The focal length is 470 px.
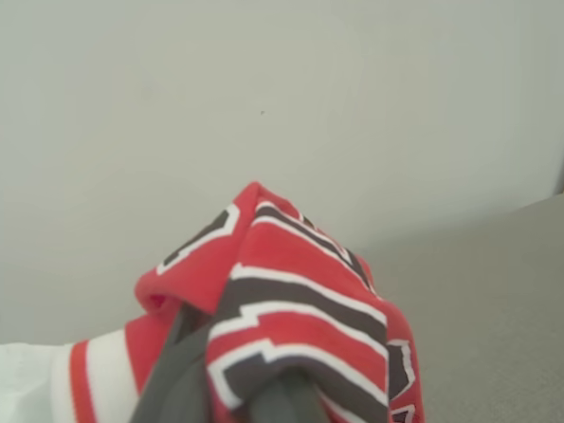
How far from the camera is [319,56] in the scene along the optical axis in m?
0.687

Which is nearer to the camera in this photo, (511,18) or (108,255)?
(108,255)

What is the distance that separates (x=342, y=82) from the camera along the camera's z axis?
72.8 centimetres

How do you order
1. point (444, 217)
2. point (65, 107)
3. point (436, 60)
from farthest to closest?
point (444, 217) > point (436, 60) > point (65, 107)

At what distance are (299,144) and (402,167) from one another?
0.239 meters

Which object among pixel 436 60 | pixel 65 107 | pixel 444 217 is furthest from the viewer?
pixel 444 217

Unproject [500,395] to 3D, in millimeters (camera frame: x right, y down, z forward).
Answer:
(196, 166, 415)

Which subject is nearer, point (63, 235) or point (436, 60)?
point (63, 235)

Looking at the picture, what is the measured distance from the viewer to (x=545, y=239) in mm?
731

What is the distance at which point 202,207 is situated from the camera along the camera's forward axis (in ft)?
2.182

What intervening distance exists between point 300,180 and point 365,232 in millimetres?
187

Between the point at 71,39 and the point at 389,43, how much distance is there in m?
0.469

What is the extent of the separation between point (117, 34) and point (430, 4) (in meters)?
0.502

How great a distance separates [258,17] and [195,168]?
20.7 centimetres

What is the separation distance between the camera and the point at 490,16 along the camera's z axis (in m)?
0.863

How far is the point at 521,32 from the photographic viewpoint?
3.021 feet

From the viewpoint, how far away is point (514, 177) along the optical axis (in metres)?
1.073

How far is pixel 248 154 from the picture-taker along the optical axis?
67.7 centimetres

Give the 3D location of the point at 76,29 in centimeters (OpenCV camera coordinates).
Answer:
(-22.0, -19.4, 50.0)

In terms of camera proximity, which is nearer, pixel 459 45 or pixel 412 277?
pixel 412 277

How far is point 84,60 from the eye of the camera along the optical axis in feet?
1.692

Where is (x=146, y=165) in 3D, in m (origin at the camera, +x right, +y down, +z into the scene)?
(-0.176, -0.059, 0.599)

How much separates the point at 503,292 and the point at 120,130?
507mm
